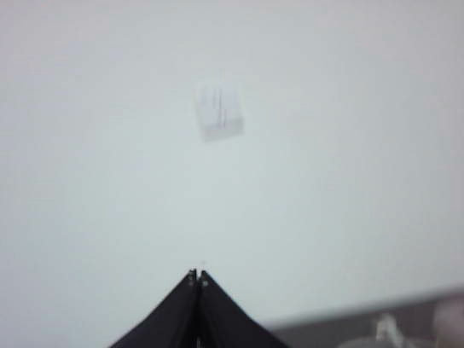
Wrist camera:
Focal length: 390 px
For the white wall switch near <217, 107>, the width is 9 centimetres.
